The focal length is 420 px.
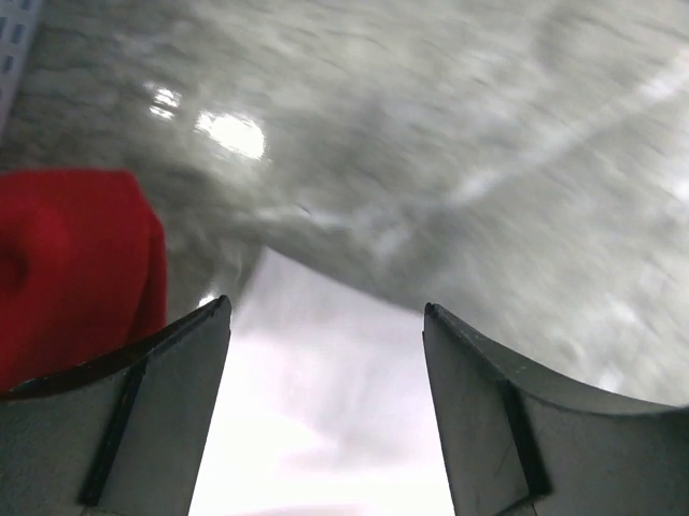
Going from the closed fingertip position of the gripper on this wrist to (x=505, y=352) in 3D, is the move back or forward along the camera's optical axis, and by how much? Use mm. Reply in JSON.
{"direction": "back", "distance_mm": 51}

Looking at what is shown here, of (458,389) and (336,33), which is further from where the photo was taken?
(336,33)

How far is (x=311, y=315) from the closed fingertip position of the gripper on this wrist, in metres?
0.04

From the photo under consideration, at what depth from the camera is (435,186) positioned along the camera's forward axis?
0.596ft

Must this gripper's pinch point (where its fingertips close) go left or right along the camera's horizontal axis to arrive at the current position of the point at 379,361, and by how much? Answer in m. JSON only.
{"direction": "right", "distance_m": 0.023}

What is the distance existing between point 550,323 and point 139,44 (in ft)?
0.71

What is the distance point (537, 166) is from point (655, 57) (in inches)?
2.58

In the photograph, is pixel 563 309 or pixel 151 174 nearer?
pixel 151 174

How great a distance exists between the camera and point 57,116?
159 millimetres

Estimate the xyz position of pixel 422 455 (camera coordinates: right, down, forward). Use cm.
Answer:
(4.1, 10.0, 21.6)

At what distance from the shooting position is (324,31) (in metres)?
0.16

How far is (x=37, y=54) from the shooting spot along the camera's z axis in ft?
0.50

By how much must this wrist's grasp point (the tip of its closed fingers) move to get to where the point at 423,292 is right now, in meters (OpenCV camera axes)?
(0.043, -0.003, 0.044)

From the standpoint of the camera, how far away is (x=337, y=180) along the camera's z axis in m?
0.18

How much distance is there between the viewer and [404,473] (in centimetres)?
21.8

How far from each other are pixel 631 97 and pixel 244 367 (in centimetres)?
20.8

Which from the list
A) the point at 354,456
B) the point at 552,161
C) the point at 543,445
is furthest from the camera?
the point at 354,456

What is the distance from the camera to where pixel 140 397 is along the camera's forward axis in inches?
3.36

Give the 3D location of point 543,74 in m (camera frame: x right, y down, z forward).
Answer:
(0.084, -0.078, 0.174)

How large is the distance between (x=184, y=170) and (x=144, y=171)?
1.6 cm

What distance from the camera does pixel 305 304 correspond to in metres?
0.19

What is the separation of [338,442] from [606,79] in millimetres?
206

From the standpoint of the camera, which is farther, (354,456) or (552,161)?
(354,456)

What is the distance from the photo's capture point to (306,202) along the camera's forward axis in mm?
177

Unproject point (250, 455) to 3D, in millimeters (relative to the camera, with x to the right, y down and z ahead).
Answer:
(-45, 95, 205)

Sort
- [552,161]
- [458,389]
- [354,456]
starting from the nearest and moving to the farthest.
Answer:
[458,389]
[552,161]
[354,456]

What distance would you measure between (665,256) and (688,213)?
0.02 metres
